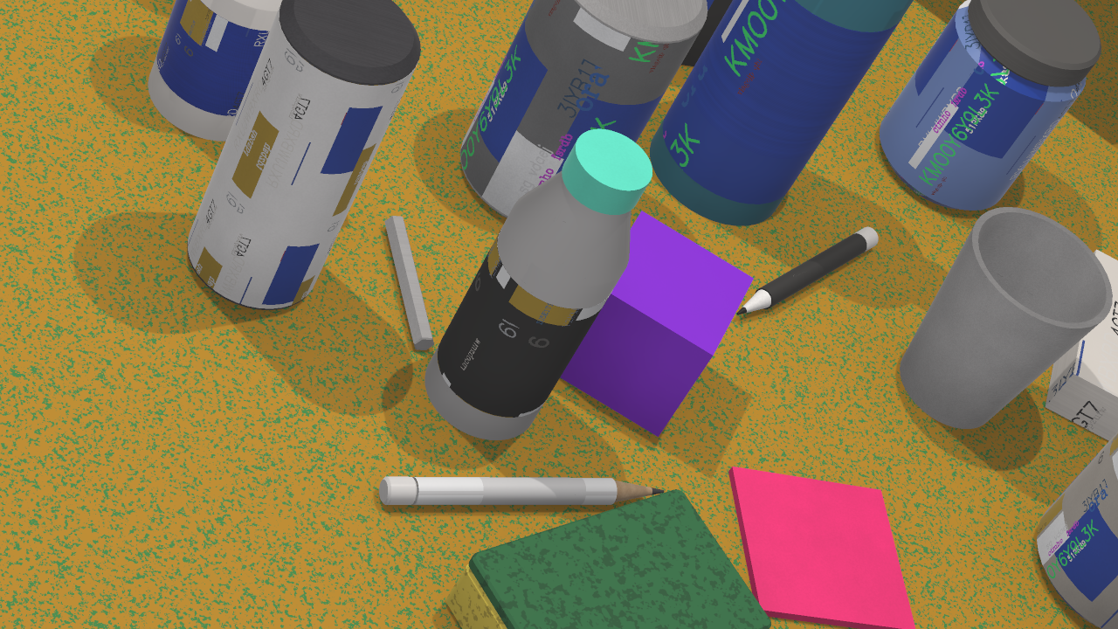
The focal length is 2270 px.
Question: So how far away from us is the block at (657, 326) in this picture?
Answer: approximately 893 millimetres

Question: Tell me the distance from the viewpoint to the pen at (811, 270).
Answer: approximately 1019 millimetres

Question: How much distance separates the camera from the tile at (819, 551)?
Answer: approximately 916 millimetres

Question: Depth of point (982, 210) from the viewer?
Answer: approximately 1113 millimetres

